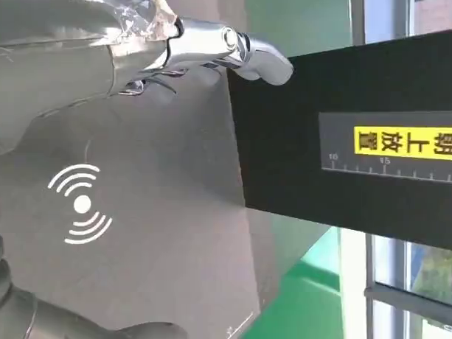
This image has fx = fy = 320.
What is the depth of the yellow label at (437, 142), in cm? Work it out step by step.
Real span ≈ 1.9 cm
Opposite edges: (437, 159), (438, 128)
Span in the image = √((438 - 437)² + (159 - 128)²) = 31 px
Depth = focal length × real span / span in the image = 320 × 1.9 / 31 = 19.6 cm
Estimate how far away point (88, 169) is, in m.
0.199
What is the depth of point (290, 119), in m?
0.253
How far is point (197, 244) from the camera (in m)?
0.277
